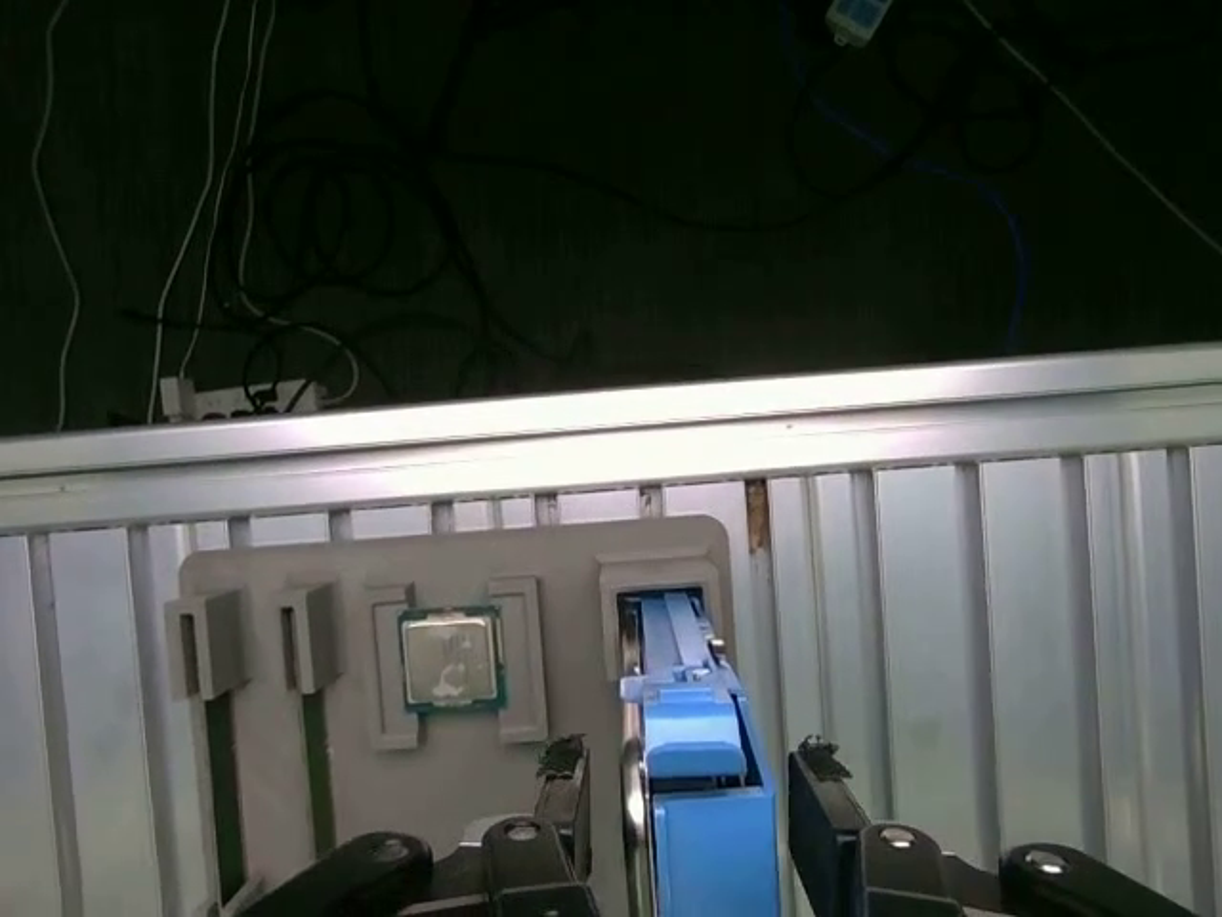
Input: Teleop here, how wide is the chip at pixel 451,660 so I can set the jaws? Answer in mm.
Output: About 36 mm across.
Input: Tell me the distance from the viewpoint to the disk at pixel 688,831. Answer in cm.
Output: Approximately 13 cm.
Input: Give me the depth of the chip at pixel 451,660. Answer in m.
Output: Approximately 0.27 m.
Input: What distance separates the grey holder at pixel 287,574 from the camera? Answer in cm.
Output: It's about 28 cm away.
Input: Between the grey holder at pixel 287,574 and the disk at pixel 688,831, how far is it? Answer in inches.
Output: Somewhere around 8 in.
